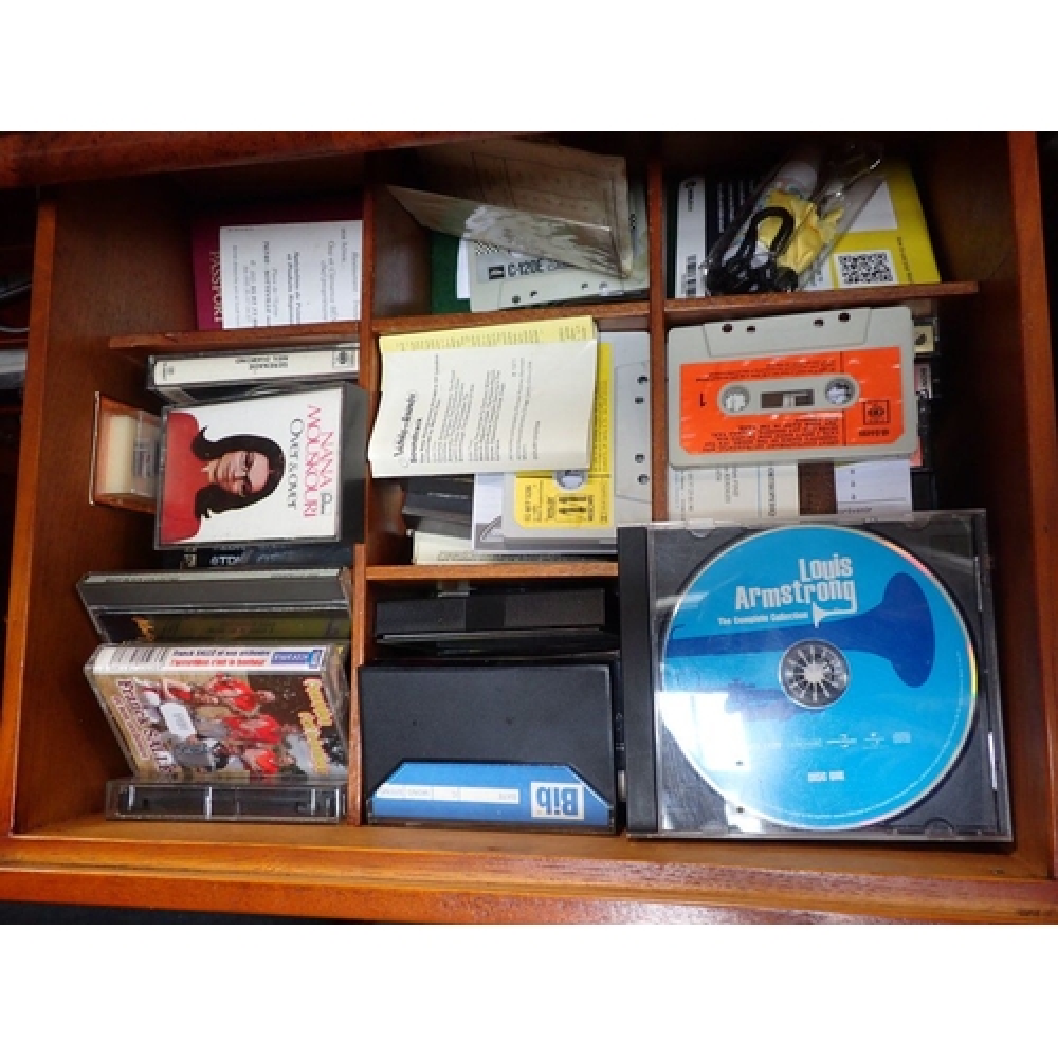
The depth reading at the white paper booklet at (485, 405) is 22.6 inches.
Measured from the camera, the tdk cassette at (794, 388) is 22.1 inches away.
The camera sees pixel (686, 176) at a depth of 25.2 inches.
